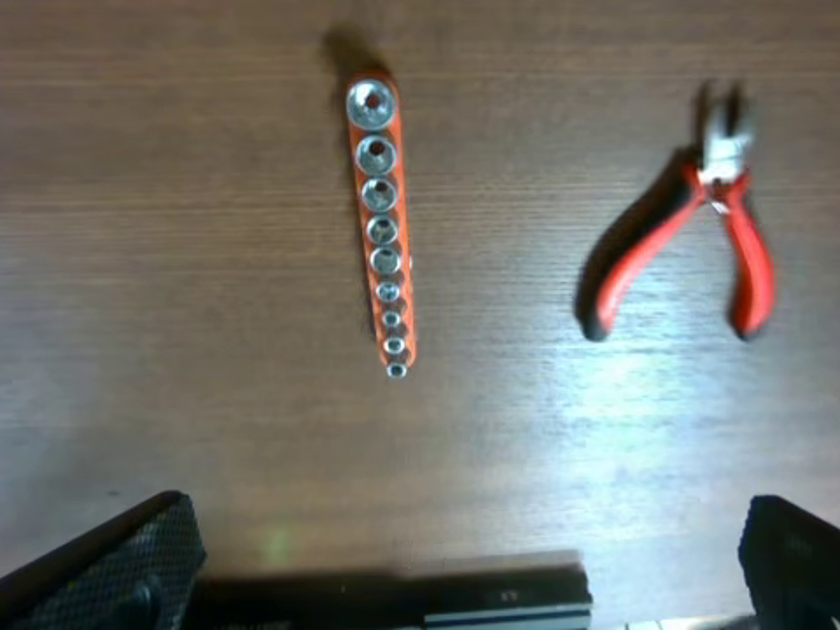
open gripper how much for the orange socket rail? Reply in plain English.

The orange socket rail is roughly 17 mm across.

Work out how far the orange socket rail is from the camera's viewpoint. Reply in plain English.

Looking through the camera, the orange socket rail is about 187 mm away.

